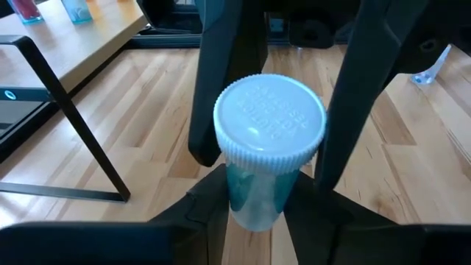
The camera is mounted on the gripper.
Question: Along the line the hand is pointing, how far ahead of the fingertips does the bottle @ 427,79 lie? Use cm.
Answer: 29.7 cm

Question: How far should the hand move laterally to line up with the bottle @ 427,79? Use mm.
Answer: right: 300 mm

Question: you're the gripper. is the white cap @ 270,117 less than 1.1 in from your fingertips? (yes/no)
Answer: no

